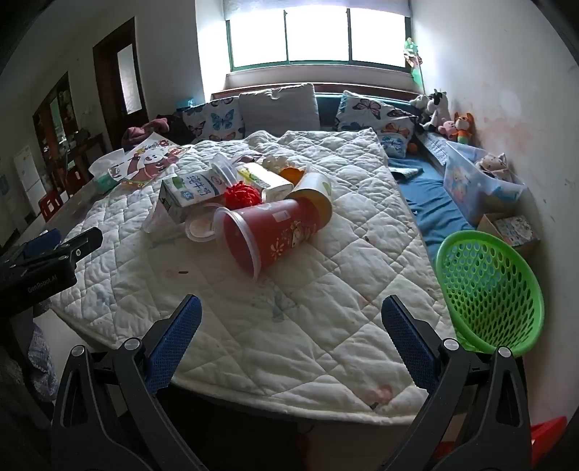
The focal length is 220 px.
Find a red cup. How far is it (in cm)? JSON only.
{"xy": [258, 234], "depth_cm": 22.0}
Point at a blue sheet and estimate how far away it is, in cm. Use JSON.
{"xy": [439, 218], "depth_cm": 79.3}
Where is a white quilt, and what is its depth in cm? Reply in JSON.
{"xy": [298, 341], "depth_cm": 19.8}
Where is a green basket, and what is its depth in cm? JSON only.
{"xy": [479, 265], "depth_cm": 35.5}
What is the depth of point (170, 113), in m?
1.776
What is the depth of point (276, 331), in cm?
20.7
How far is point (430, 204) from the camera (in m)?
0.872
